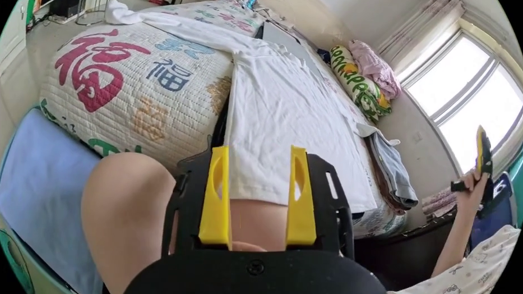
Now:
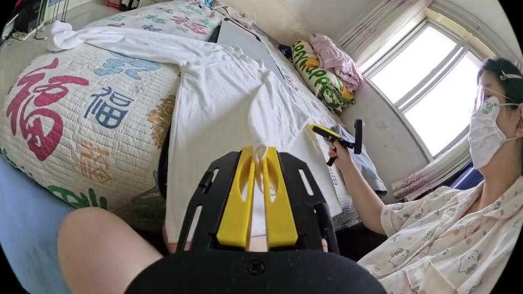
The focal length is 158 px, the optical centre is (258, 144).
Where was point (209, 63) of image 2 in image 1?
[258, 55]
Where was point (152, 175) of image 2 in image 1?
[205, 138]
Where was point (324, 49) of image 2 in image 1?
[363, 55]
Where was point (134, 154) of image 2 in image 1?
[192, 116]
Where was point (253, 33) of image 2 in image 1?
[293, 36]
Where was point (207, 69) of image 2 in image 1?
[256, 60]
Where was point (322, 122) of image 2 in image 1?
[358, 127]
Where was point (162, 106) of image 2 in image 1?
[218, 83]
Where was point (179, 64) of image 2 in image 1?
[232, 52]
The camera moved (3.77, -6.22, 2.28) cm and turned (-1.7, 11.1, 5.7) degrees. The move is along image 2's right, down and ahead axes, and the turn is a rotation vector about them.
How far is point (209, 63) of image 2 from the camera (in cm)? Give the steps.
Same point in image 1: (258, 55)
Lens distortion: too large to triangulate
Estimated depth ~ 51.6 cm
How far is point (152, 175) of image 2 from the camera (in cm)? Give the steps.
Same point in image 1: (205, 138)
Lens distortion: too large to triangulate
Estimated depth ~ 24.7 cm
